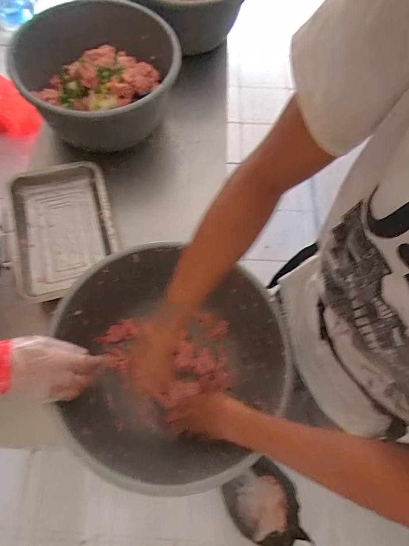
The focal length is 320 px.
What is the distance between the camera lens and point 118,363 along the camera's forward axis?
0.590 metres

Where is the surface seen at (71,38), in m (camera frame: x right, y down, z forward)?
(-0.318, -0.550, 0.757)

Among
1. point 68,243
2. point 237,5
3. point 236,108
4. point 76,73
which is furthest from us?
point 236,108

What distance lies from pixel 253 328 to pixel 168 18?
732mm

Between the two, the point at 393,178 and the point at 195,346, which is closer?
the point at 393,178

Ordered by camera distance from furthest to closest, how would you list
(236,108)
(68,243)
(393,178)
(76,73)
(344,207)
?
(236,108)
(76,73)
(68,243)
(344,207)
(393,178)

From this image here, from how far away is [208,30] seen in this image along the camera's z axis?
2.913ft

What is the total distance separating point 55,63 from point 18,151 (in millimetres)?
1241

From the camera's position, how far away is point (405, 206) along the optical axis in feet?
0.822

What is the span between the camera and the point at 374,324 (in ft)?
1.051

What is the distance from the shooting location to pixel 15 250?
596mm

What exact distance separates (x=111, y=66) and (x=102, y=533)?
1.541 metres

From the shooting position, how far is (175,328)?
63.2 centimetres

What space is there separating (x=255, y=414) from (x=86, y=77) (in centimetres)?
80.1

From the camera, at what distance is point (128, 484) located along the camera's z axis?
0.396 m

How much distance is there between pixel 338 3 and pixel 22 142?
199.9 centimetres

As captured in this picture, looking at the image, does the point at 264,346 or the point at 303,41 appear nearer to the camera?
the point at 303,41

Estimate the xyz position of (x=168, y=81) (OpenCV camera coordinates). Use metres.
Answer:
(-0.086, -0.418, 0.720)

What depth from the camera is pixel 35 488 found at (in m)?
1.121

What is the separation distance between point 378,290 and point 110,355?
469 millimetres

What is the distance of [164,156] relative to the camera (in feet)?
2.797

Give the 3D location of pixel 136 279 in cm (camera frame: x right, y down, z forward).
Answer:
(-12.8, 1.4, 57.6)

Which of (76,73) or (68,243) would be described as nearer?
(68,243)
